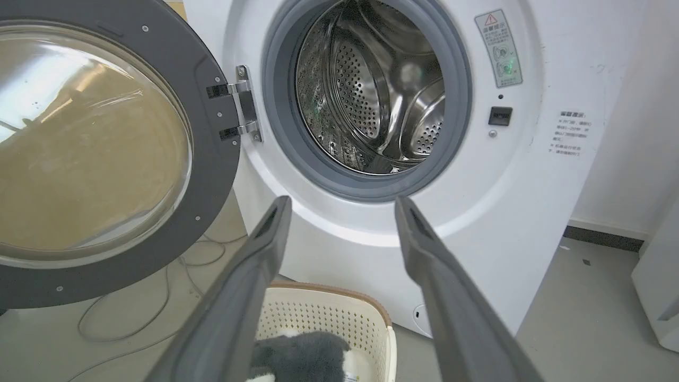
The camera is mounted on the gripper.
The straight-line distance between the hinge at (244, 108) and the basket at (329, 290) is 15.0 in.
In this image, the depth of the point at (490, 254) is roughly 14.7 in.
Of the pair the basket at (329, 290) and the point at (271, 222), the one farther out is the basket at (329, 290).
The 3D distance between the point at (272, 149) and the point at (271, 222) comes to 17.5 in.
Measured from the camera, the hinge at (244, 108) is 18.8 in away.
